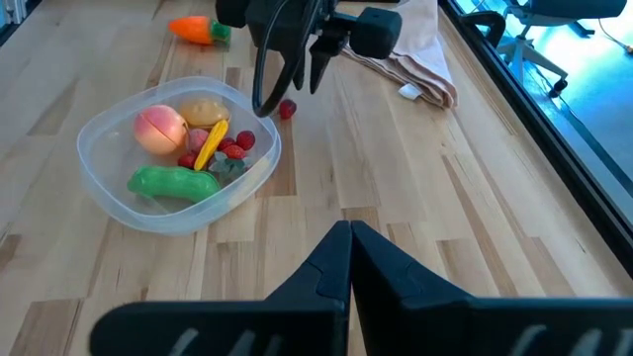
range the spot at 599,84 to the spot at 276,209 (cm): 261
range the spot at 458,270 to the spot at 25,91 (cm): 54
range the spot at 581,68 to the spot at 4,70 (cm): 285
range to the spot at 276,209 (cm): 32
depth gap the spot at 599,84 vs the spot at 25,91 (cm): 167
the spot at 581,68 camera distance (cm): 217
